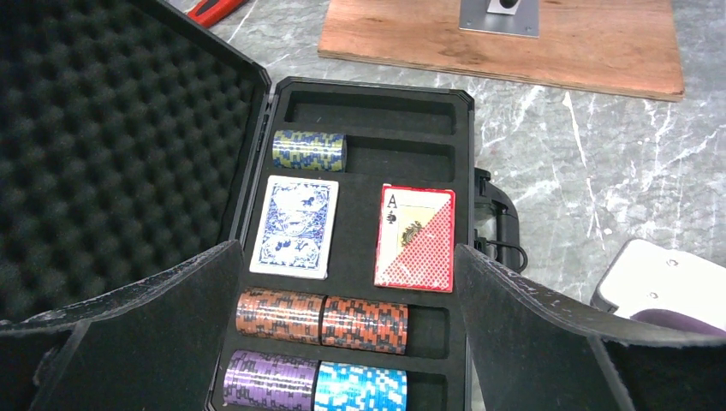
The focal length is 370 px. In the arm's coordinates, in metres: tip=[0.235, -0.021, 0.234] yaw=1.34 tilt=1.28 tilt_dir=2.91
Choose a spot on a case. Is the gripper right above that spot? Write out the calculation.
Case: pixel (159, 110)
Going straight down, the gripper lands at: (354, 306)
Gap right in the image ≈ -0.174 m
Gap up in the image ≈ 0.160 m
Image right, in the arm's axes = (cos(yaw), sin(yaw)) = (cos(1.34), sin(1.34)) = (0.229, 0.973)
Image up, in the arm's axes = (-sin(yaw), cos(yaw)) = (-0.973, 0.229)
Move = gap right * image right + gap up * image up = -0.174 * (0.229, 0.973) + 0.160 * (-0.973, 0.229) = (-0.196, -0.133) m
New position = tip + move = (0.235, -0.021) + (-0.196, -0.133) = (0.039, -0.154) m
Distance to move = sqrt((-0.196)^2 + (-0.133)^2) = 0.237 m
Lined up (within 0.02 m)? 0.237 >= 0.02, so no
